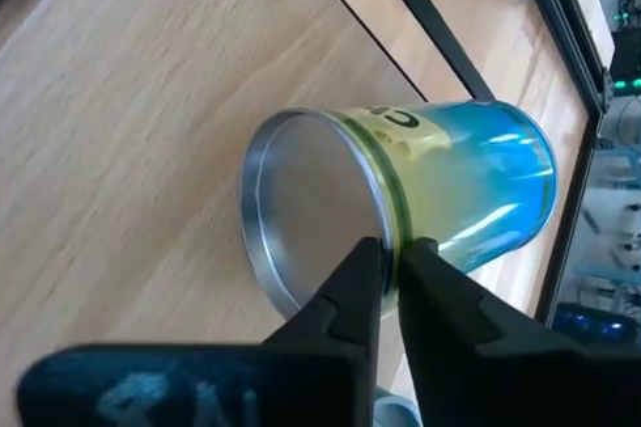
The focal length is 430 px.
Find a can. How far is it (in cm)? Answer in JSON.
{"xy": [399, 173], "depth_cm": 11.5}
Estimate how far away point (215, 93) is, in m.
0.136
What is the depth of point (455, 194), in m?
0.126
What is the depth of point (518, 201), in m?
0.146
